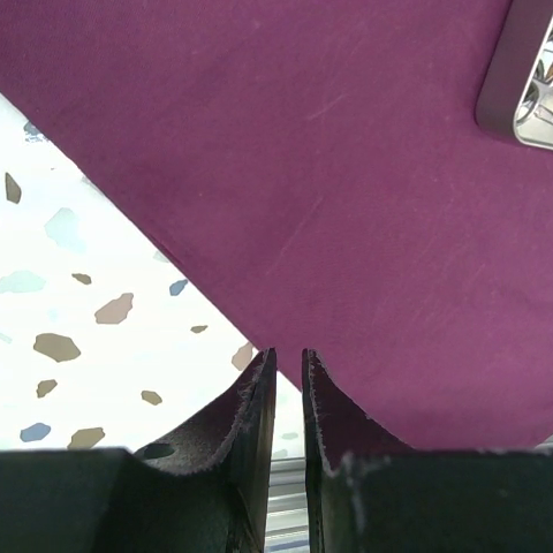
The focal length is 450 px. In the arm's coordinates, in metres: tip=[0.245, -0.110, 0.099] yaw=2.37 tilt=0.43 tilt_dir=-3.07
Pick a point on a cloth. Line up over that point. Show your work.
Cloth: at (477, 282)
Spot straight below the gripper: (244, 245)
Error right in the picture ≈ 0.144 m
Error up in the picture ≈ -0.045 m
Picture right, in the arm's axes = (cos(yaw), sin(yaw)) = (cos(2.37), sin(2.37)) = (-0.717, 0.697)
Picture up, in the arm's axes = (-sin(yaw), cos(yaw)) = (-0.697, -0.717)
Move = error right × picture right + error up × picture up = 0.144 × (-0.717, 0.697) + (-0.045) × (-0.697, -0.717) = (-0.072, 0.133) m
New position = tip + move = (0.245, -0.110) + (-0.072, 0.133) = (0.173, 0.023) m
Distance to move = √((-0.072)² + 0.133²) = 0.151 m
Lined up before the move (within 0.02 m)? 0.151 ≥ 0.02, so no
